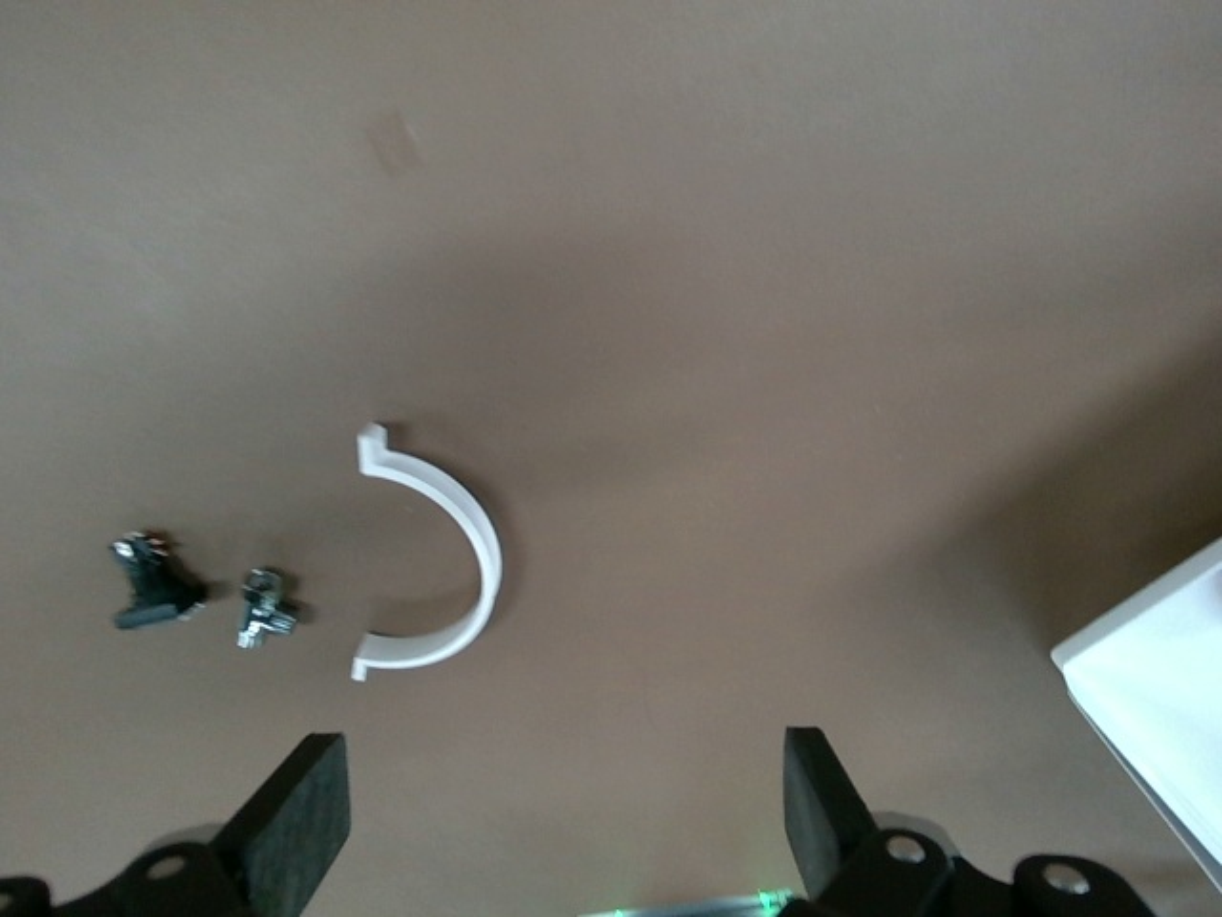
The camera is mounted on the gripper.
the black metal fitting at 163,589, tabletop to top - 2 centimeters.
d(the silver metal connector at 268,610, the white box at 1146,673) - 60 centimeters.
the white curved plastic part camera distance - 46 centimeters.
